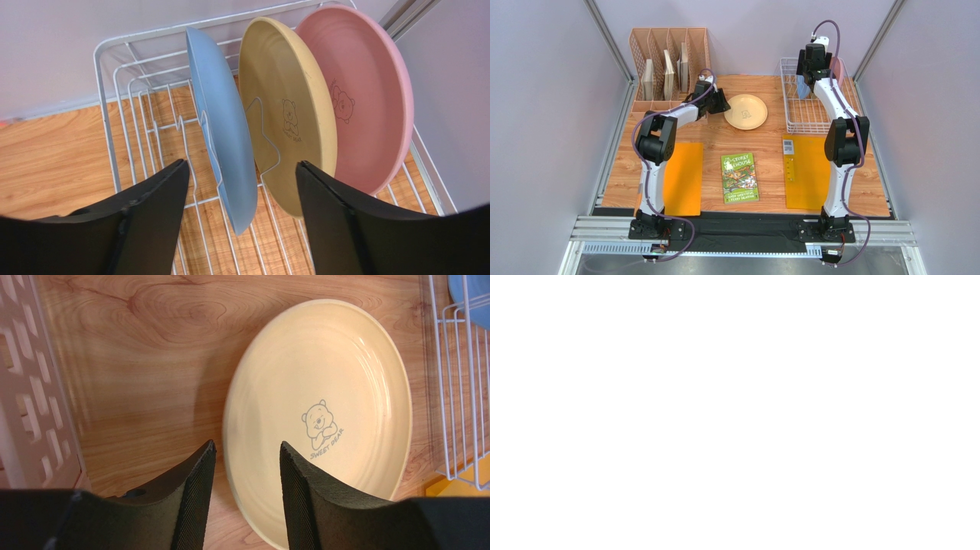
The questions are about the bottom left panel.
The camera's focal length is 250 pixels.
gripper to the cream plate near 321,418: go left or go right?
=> Right, no doubt.
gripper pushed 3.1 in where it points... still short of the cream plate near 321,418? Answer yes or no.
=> No.
